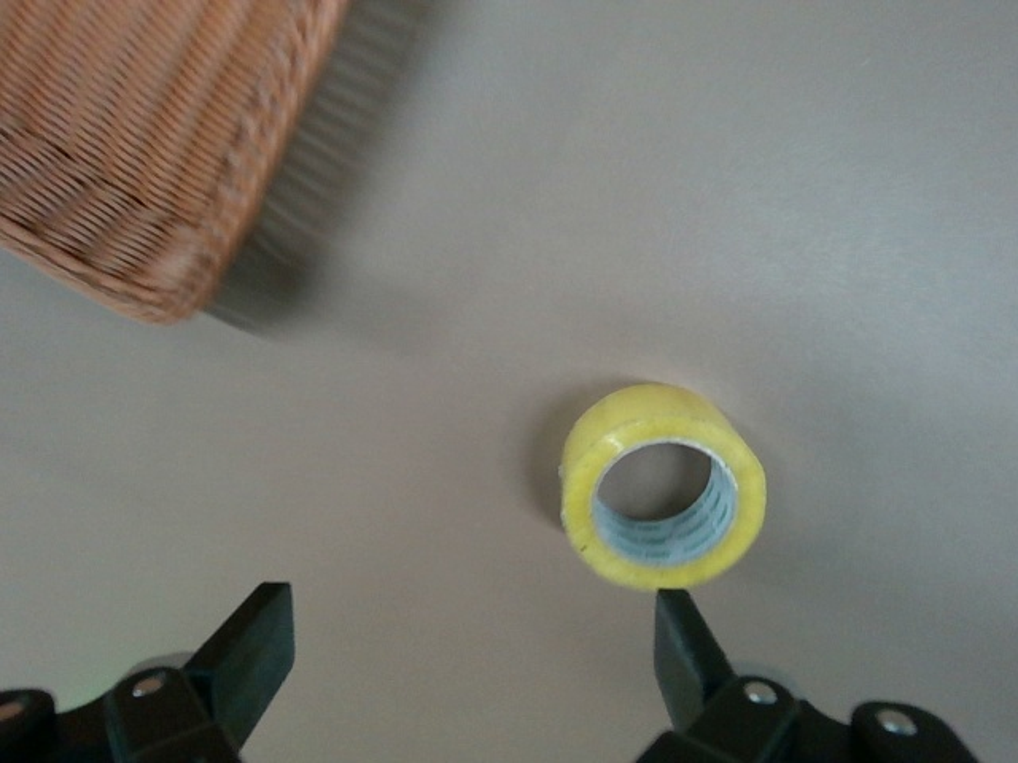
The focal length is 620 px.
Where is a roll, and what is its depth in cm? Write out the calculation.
Location: (676, 552)
Edges: (562, 489), (764, 482)
Apparent size = √((764 - 562)² + (489 - 482)²) = 202 px
Physical size ≈ 11.2 cm
Depth = focal length × physical size / apparent size = 620 × 11.2 / 202 = 34.4 cm
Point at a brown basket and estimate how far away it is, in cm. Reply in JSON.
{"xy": [150, 112], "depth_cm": 33.0}
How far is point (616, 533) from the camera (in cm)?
37.7
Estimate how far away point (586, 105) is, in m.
0.325
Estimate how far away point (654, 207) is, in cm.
33.9
